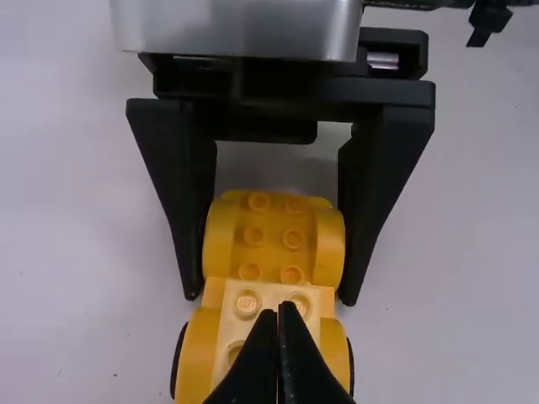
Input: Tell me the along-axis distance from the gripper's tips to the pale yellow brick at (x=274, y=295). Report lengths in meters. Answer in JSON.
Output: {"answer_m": 0.012}
